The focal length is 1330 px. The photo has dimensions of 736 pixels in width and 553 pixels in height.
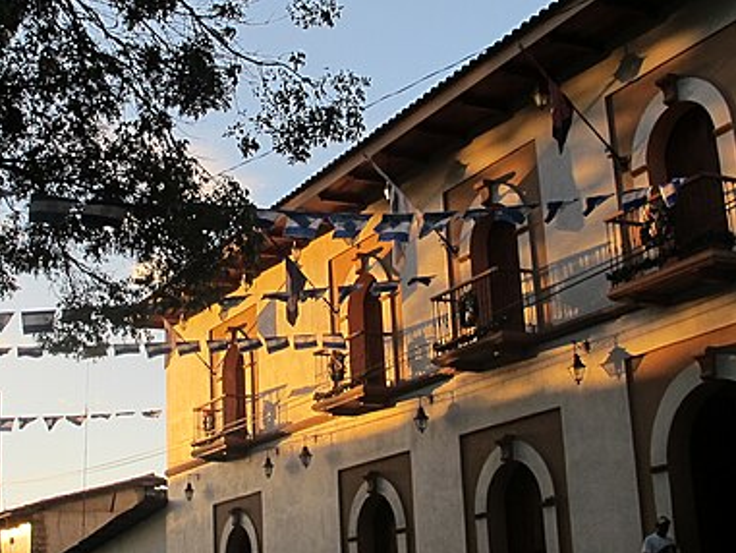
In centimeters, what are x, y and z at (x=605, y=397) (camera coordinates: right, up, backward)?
(301, -155, -1733)

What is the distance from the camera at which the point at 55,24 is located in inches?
362

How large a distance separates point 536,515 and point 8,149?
1133cm

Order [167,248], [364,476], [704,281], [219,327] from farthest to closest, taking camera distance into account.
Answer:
[219,327], [364,476], [704,281], [167,248]

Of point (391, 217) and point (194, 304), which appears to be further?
point (391, 217)

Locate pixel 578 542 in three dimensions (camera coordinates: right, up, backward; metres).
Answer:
(2.69, -3.42, -17.40)

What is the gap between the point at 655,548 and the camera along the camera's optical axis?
14.9m

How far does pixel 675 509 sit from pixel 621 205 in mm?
3697

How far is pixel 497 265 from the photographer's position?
1978cm

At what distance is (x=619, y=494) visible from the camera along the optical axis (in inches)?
668

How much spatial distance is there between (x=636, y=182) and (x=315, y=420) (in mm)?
9182

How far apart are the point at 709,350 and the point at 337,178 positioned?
799 cm

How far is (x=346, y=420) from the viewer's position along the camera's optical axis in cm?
2326

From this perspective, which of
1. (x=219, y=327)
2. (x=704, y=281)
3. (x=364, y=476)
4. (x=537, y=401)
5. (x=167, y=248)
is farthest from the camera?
(x=219, y=327)

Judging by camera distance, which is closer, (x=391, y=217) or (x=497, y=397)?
(x=391, y=217)

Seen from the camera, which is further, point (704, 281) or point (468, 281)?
point (468, 281)

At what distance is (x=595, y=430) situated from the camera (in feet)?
57.3

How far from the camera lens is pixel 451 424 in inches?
806

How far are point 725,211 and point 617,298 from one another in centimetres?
163

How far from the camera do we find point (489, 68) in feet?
60.8

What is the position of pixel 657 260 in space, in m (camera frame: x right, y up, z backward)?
(3.35, 0.19, -15.87)

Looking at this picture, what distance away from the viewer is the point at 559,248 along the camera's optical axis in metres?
18.4

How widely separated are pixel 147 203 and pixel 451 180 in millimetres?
10733
